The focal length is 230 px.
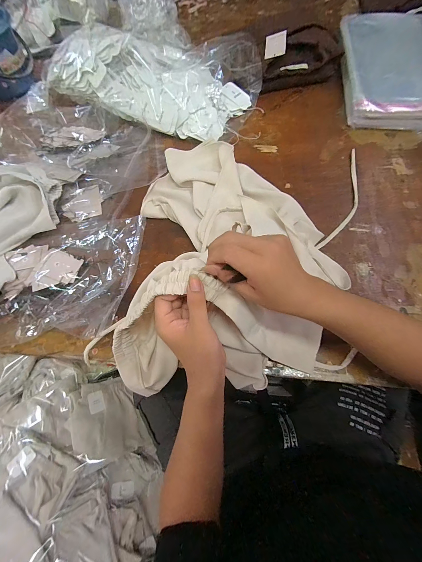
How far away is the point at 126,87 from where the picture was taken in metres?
0.554

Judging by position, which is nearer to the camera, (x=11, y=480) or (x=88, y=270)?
(x=88, y=270)

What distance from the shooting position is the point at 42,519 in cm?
62.0

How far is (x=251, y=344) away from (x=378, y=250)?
0.990 feet

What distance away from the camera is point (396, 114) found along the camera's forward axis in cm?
48.0

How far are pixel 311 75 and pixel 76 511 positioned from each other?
133.9 cm

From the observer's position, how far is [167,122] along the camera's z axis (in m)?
0.537

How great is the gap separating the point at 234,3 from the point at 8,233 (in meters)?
0.989

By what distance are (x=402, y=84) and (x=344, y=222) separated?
1.286 ft

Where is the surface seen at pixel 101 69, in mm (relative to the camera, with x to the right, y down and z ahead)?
(-251, -486, 521)

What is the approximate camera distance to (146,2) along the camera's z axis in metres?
0.568

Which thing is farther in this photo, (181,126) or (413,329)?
(181,126)

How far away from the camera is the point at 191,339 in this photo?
25.2cm

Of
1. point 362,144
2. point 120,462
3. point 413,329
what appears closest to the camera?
point 413,329

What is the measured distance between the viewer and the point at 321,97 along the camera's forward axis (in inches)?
22.51

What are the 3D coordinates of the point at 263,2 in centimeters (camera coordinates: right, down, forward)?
(16.6, -88.4, 72.3)

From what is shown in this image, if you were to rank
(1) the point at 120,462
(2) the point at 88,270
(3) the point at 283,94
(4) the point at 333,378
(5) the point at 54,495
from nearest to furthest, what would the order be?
(4) the point at 333,378 < (2) the point at 88,270 < (3) the point at 283,94 < (5) the point at 54,495 < (1) the point at 120,462

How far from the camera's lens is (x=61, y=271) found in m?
0.427

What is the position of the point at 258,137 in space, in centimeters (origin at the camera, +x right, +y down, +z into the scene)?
(11.1, -33.7, 53.5)

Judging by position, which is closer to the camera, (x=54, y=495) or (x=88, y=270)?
(x=88, y=270)

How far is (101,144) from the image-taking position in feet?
1.797

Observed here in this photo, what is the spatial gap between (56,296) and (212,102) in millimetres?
556

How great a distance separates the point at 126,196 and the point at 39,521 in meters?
0.890
